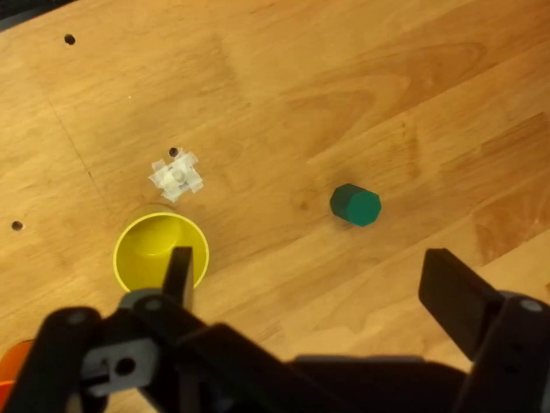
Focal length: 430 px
**Question:** Is the green block @ [354, 201]'s width bigger than 3.2 in?
**Answer:** No

**Question:** Camera distance of the yellow cup @ [158, 230]? Reply in plain English.
**Answer:** 17 in or so.

